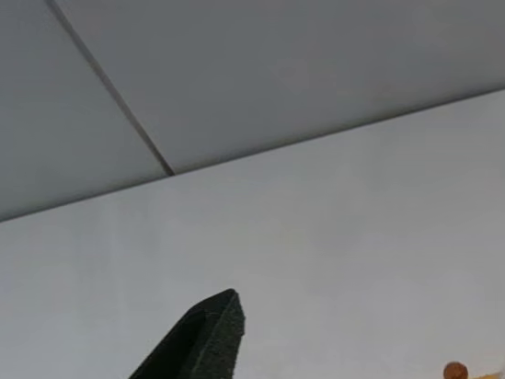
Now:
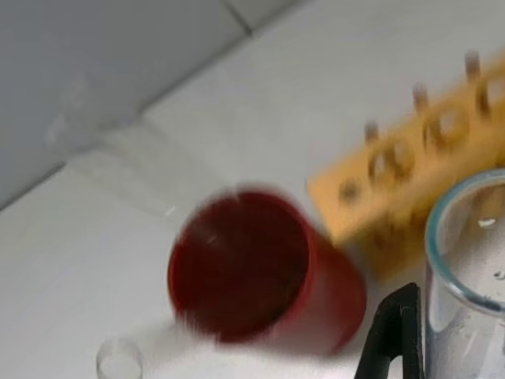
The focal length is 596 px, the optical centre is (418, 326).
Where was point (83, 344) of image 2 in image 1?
out of view
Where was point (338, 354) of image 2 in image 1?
out of view
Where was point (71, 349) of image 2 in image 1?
out of view
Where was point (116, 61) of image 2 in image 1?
out of view
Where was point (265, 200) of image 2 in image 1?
out of view
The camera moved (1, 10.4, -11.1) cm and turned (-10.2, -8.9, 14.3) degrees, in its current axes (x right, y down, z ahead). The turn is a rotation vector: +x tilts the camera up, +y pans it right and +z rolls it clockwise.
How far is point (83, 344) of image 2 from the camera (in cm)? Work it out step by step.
In image 1: out of view, so can't triangulate
Estimated depth ≈ 42.1 cm
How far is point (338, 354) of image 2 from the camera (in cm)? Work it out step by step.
In image 1: out of view, so can't triangulate
Estimated depth ≈ 36.4 cm
